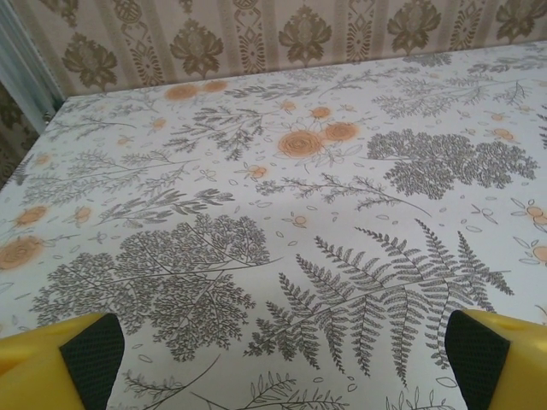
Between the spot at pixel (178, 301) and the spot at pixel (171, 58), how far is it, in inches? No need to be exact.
14 inches
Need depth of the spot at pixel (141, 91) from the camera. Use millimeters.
413 millimeters
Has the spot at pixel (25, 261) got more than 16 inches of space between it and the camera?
Nope
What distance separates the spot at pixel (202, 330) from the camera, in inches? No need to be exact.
8 inches
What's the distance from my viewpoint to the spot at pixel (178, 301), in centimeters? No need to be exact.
21 centimeters
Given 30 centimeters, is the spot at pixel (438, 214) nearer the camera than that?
Yep
